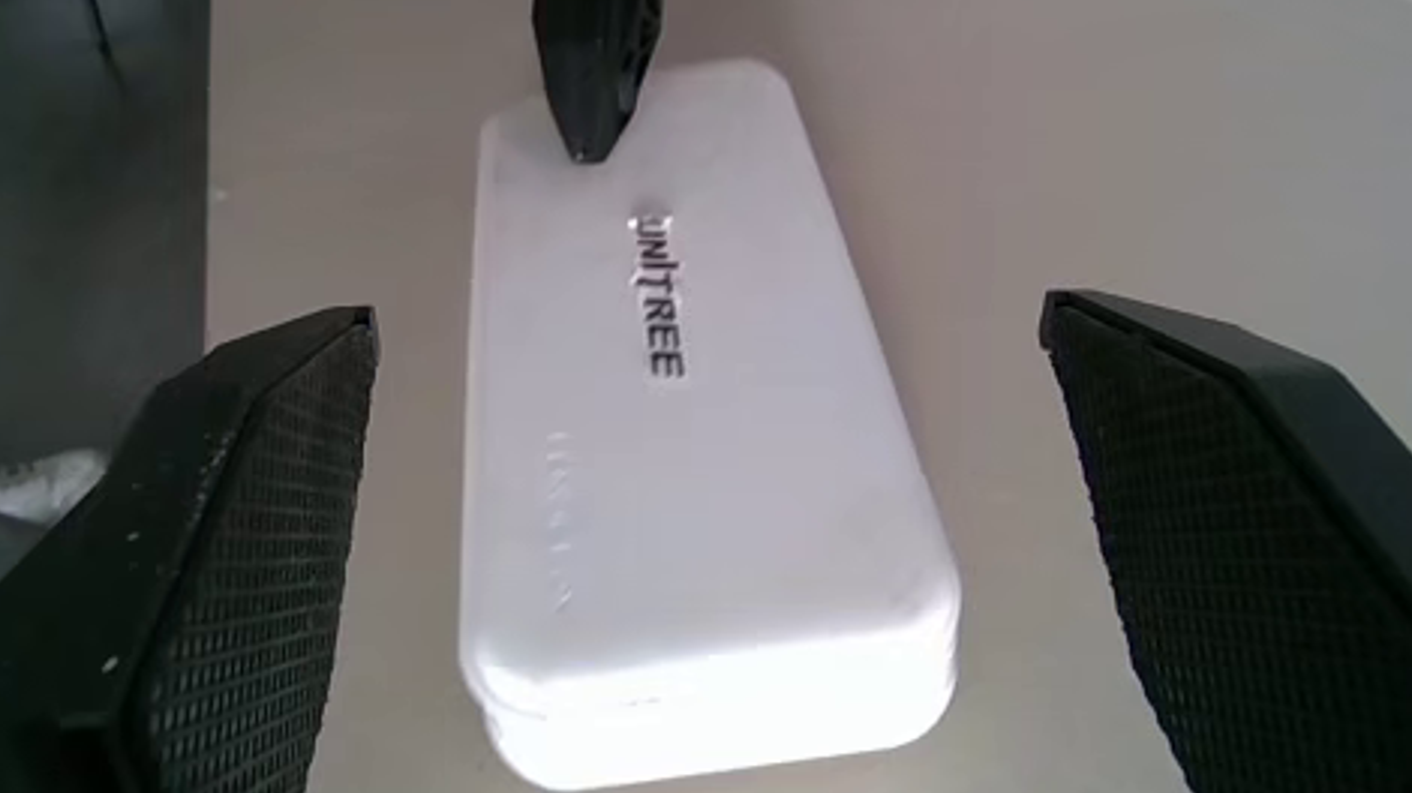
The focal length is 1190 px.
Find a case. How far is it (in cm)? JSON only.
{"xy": [713, 572], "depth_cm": 21.8}
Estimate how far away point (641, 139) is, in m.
0.32
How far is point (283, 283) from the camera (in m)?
0.34
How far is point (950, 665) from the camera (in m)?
0.22
